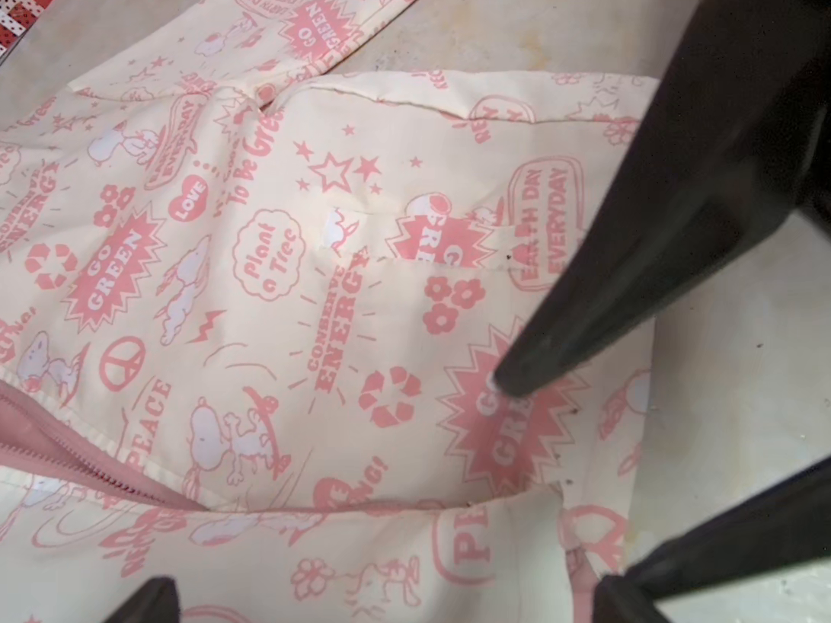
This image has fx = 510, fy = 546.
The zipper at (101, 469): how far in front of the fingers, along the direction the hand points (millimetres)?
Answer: 139 millimetres
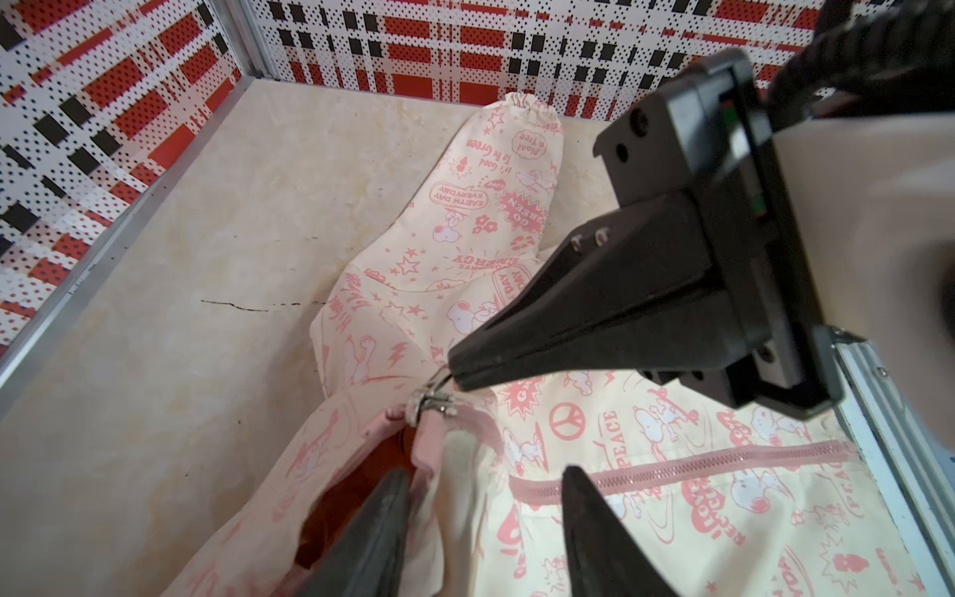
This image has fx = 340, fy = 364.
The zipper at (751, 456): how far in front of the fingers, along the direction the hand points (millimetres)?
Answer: 133 millimetres
